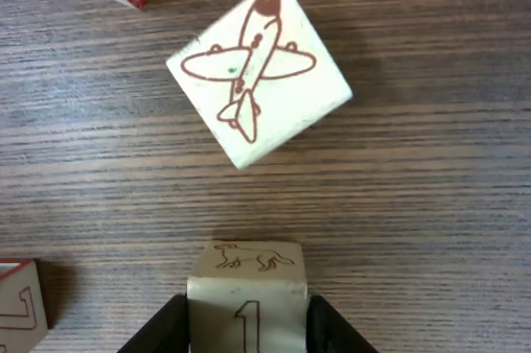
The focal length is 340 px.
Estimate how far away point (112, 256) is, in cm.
11.8
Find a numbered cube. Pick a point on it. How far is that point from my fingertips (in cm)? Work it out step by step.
Where the fingertips would meet: at (248, 311), depth: about 9.5 cm
Numbered cube: at (247, 312), depth: about 8.1 cm
Forward = object depth - fingertip depth = 8.1 - 9.5 = -1.4 cm
Right of the fingertips: about 0.0 cm
Down from the fingertips: about -0.5 cm
Distance = sqrt(forward^2 + right^2 + down^2) = sqrt((-1.4)^2 + 0.0^2 + (-0.5)^2) = 1.5 cm
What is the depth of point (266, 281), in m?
0.080
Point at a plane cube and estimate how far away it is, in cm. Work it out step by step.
Location: (259, 77)
Edge pixels: (199, 114), (318, 35)
Size in the image = sqrt((318 - 199)^2 + (114 - 35)^2) = 143 px
True size: about 3.0 cm
Distance from the camera = focal length * true size / size in the image = 340 * 3.0 / 143 = 7.1 cm
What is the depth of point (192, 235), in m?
0.114
